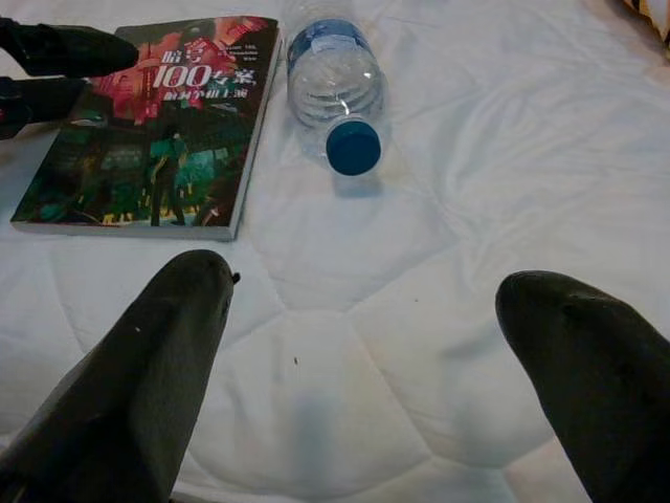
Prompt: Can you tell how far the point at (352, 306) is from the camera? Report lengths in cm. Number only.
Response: 24.1

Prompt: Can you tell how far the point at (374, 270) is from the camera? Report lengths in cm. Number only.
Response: 24.9

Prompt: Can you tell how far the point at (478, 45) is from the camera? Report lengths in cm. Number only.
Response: 35.0

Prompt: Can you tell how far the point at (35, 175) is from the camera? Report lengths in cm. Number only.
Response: 29.1

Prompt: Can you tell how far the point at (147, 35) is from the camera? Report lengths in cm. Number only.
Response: 35.7

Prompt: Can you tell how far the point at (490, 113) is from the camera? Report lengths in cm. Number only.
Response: 30.9

